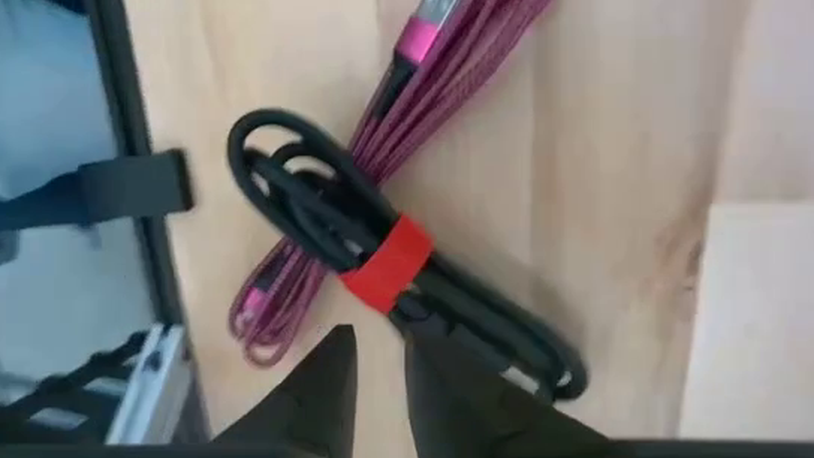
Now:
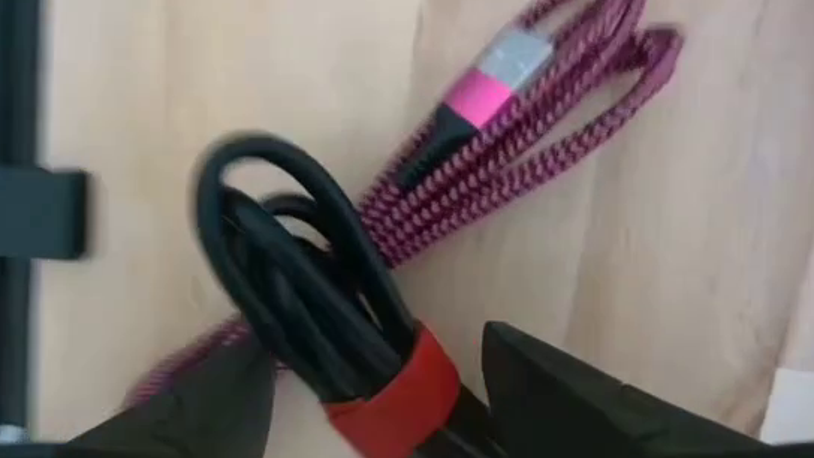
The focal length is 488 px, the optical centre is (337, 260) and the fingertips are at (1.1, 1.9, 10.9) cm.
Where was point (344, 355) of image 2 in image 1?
[345, 246]
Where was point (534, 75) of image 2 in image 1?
[451, 12]
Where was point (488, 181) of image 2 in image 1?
[435, 101]
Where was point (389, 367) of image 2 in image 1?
[372, 248]
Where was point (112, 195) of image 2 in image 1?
[200, 161]
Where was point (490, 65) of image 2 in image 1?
[424, 10]
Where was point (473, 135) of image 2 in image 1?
[414, 70]
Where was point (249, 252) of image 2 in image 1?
[275, 191]
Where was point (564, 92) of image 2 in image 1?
[474, 19]
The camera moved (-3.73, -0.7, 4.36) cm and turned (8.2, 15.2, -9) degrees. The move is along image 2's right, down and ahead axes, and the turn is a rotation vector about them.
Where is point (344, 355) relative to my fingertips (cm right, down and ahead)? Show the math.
Match in image 1: (345, 246)
Lens distortion: small
With the camera's turn undone = (345, 246) rotated by (-8.2, -15.2, 9) degrees = (209, 308)
Parallax in x = 209 − 344 = -135 px
Pixels from centre = 209 − 337 = -128 px
Depth = (focal length × move right − pixels from centre × move ahead) / parallax = (488 × (-3.73) − (-128) × 4.36) / (-135) = (-1820.24 − (-558.08)) / (-135) = -1262.16 / (-135) = 9.3 cm
Right of the camera = (x − centre x) × depth / focal length = (344 − 337) × 9.3 / 488 = 0.1 cm
Down from the camera = (y − centre y) × depth / focal length = (355 − 260) × 9.3 / 488 = 1.8 cm
From the fingertips = (right, down, depth) − fingertips = (0.1, 1.8, 9.3) − (1.1, 1.9, 10.9) = (-1.0, -0.1, -1.6) cm
If I closed now, would that point be between the fingertips? yes
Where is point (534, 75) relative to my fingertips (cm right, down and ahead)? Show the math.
Match in image 1: (451, 12)
Lens distortion: small
With the camera's turn undone = (451, 12) rotated by (-8.2, -15.2, 9) degrees = (346, 110)
Parallax in x = 346 − 534 = -188 px
Pixels from centre = 346 − 337 = 9 px
Depth = (focal length × move right − pixels from centre × move ahead) / parallax = (488 × (-3.73) − 9 × 4.36) / (-188) = (-1820.24 − 39.24) / (-188) = -1859.48 / (-188) = 9.9 cm
Right of the camera = (x − centre x) × depth / focal length = (534 − 337) × 9.9 / 488 = 4.0 cm
Down from the camera = (y − centre y) × depth / focal length = (75 − 260) × 9.9 / 488 = -3.8 cm
From the fingertips = (right, down, depth) − fingertips = (4.0, -3.8, 9.9) − (1.1, 1.9, 10.9) = (2.9, -5.7, -1.0) cm
If I closed now, would that point be between the fingertips? no
